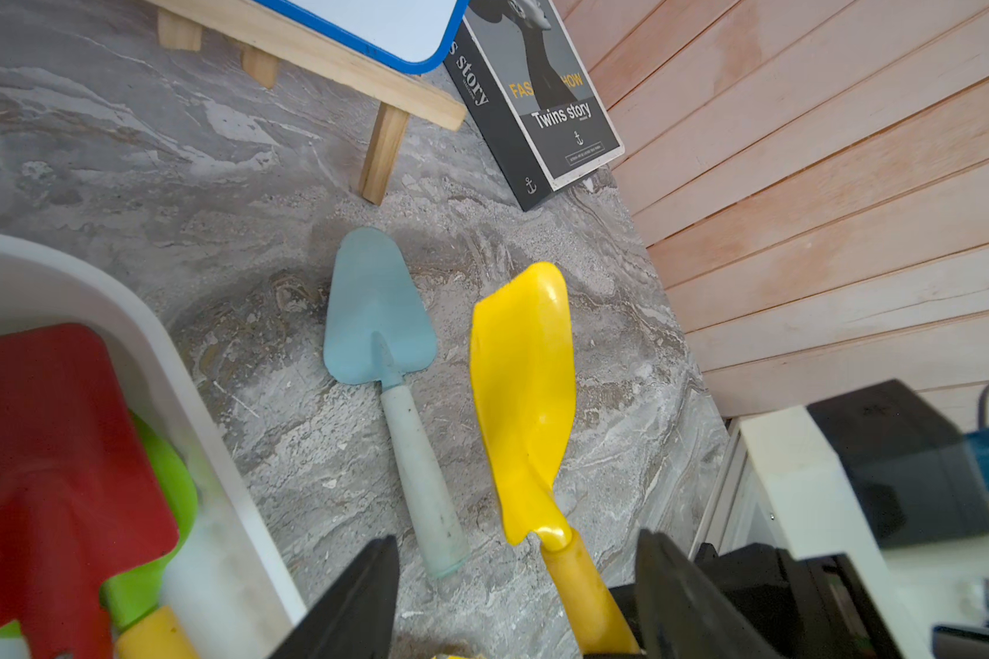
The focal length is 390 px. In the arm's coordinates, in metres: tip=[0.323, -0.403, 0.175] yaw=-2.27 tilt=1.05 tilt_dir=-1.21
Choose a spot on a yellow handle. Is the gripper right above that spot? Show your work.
Yellow handle: at (599, 626)
Spot straight below the gripper: (321, 524)
Gap right in the image ≈ 0.075 m
Gap up in the image ≈ -0.033 m
Image right, in the arm's axes = (cos(yaw), sin(yaw)) = (cos(-2.27), sin(-2.27)) = (-0.644, -0.765)
Image up, in the arm's axes = (-sin(yaw), cos(yaw)) = (0.765, -0.644)
Move = gap right * image right + gap up * image up = 0.075 * (-0.644, -0.765) + (-0.033) * (0.765, -0.644) = (-0.074, -0.036) m
Target = tip + move = (0.323, -0.403) + (-0.074, -0.036) = (0.249, -0.439) m
Distance to move = sqrt((-0.074)^2 + (-0.036)^2) = 0.082 m
Lined up (within 0.02 m)? 0.082 >= 0.02, so no
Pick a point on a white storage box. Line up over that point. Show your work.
White storage box: at (230, 592)
Spot straight below the gripper: (321, 524)
Gap right in the image ≈ -0.035 m
Gap up in the image ≈ -0.025 m
Image right, in the arm's axes = (cos(yaw), sin(yaw)) = (cos(-2.27), sin(-2.27)) = (-0.644, -0.765)
Image up, in the arm's axes = (-sin(yaw), cos(yaw)) = (0.765, -0.644)
Move = gap right * image right + gap up * image up = -0.035 * (-0.644, -0.765) + (-0.025) * (0.765, -0.644) = (0.003, 0.043) m
Target = tip + move = (0.323, -0.403) + (0.003, 0.043) = (0.326, -0.360) m
Distance to move = sqrt(0.003^2 + 0.043^2) = 0.043 m
Lined up to begin with (within 0.02 m)? 0.043 >= 0.02, so no
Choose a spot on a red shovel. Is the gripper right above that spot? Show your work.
Red shovel: at (70, 519)
Spot straight below the gripper: (321, 524)
Gap right in the image ≈ -0.093 m
Gap up in the image ≈ 0.004 m
Image right, in the arm's axes = (cos(yaw), sin(yaw)) = (cos(-2.27), sin(-2.27)) = (-0.644, -0.765)
Image up, in the arm's axes = (-sin(yaw), cos(yaw)) = (0.765, -0.644)
Move = gap right * image right + gap up * image up = -0.093 * (-0.644, -0.765) + 0.004 * (0.765, -0.644) = (0.063, 0.069) m
Target = tip + move = (0.323, -0.403) + (0.063, 0.069) = (0.386, -0.334) m
Distance to move = sqrt(0.063^2 + 0.069^2) = 0.093 m
Lined up (within 0.02 m)? 0.093 >= 0.02, so no
